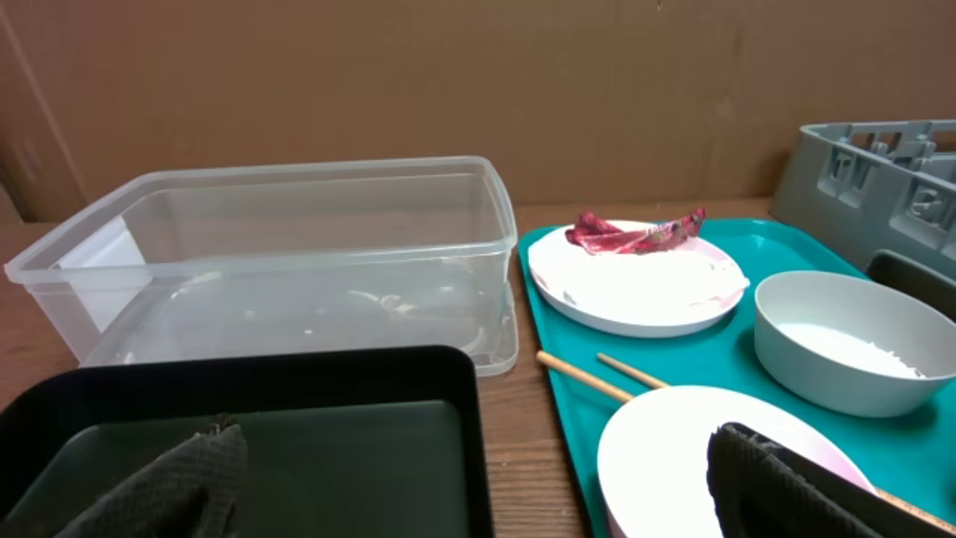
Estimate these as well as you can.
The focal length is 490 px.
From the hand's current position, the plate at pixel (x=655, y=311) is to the right.
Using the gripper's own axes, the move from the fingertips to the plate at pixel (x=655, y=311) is 145 mm right, 134 mm down and 273 mm forward.
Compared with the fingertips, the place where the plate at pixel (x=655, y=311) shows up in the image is higher.
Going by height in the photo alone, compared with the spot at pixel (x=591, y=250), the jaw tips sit lower.
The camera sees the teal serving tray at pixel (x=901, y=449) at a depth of 285 mm.
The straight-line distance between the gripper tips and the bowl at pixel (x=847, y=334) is 390 mm.
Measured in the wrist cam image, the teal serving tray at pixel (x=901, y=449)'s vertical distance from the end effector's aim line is 148 mm down.
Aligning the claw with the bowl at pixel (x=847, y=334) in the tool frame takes 280 mm right and 132 mm down.
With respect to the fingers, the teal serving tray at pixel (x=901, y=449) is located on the right.
